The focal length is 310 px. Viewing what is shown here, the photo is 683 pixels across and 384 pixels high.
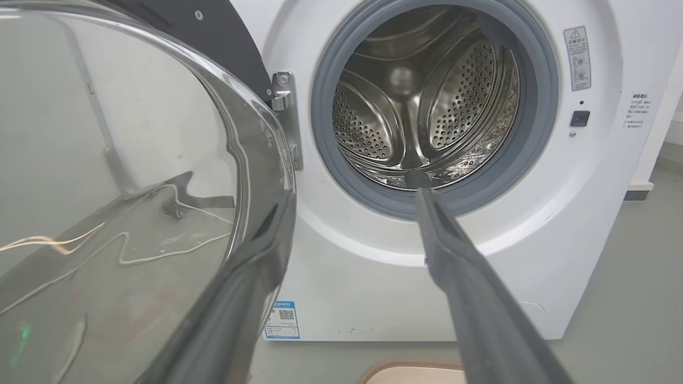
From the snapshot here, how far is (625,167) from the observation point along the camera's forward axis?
409 mm

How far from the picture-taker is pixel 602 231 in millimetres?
464

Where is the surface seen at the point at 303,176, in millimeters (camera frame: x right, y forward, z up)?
(-58, 475, 25)

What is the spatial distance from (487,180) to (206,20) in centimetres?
42.6

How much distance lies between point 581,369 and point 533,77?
0.564m

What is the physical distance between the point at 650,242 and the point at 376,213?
3.200ft

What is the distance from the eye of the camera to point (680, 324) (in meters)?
0.622

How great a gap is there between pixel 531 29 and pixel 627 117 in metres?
0.183

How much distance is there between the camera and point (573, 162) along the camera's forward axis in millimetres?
431

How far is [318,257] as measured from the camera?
0.529 m

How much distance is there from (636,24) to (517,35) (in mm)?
138

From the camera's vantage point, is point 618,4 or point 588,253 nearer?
point 618,4

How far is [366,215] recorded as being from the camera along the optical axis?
50.5 cm

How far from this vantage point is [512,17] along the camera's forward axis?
0.346 meters

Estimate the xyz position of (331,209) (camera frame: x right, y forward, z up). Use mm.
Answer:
(-16, 502, -28)

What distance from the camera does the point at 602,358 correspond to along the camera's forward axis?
585 mm

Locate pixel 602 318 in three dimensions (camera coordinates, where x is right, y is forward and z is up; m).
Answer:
(0.601, 0.664, -0.293)

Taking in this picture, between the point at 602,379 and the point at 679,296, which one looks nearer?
the point at 602,379

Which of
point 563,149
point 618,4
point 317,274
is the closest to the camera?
point 618,4

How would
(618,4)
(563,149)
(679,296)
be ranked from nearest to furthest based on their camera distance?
(618,4) < (563,149) < (679,296)

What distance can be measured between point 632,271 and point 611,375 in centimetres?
37.8

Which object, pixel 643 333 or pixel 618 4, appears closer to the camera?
pixel 618 4

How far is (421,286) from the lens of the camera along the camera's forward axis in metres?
0.548
